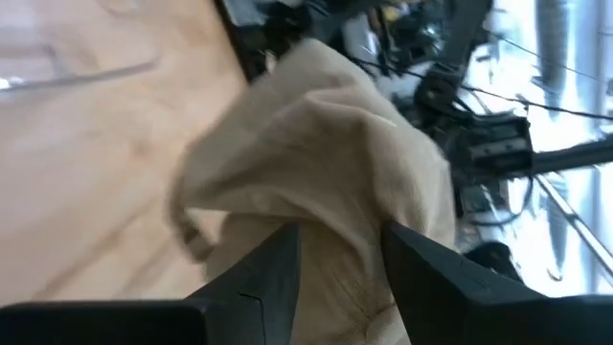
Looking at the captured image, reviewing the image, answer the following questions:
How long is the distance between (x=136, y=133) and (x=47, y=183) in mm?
107

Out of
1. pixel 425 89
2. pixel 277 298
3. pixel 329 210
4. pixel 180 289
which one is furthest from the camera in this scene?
pixel 425 89

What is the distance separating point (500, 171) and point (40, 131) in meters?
0.432

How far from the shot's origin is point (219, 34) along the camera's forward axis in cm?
53.5

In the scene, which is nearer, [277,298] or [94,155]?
[277,298]

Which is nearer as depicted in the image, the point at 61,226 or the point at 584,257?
the point at 61,226

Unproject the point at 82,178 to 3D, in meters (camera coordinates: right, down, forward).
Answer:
(-0.206, 0.003, 0.279)

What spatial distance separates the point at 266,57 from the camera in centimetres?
60.6

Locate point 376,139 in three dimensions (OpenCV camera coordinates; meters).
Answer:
(0.022, -0.012, 0.101)

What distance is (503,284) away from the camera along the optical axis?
0.061 m

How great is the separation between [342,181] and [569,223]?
436.8 cm

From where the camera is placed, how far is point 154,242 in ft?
1.104

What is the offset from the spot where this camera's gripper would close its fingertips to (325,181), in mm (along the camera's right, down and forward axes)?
(-4, -17, 1)

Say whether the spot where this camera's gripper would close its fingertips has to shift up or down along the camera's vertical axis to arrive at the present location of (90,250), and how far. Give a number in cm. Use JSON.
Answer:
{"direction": "down", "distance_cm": 4.7}

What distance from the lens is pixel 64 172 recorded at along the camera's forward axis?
26.6 centimetres

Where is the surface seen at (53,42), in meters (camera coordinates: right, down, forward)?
(-0.233, -0.121, 0.279)

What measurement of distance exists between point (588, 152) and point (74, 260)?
715 millimetres

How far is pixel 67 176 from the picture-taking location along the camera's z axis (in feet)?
0.878

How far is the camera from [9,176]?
230mm

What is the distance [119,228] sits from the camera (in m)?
0.302

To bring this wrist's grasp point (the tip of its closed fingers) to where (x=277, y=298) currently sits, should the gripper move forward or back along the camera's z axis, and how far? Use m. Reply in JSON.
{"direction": "back", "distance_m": 0.040}

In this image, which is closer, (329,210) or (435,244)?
(435,244)

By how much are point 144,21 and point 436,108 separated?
1.283 ft

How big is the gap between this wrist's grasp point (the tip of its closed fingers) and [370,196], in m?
0.017

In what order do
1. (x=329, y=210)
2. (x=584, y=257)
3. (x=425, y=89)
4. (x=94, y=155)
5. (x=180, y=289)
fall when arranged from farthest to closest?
(x=584, y=257)
(x=425, y=89)
(x=180, y=289)
(x=94, y=155)
(x=329, y=210)

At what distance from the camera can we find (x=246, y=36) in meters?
0.566

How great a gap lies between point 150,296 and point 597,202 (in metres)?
4.348
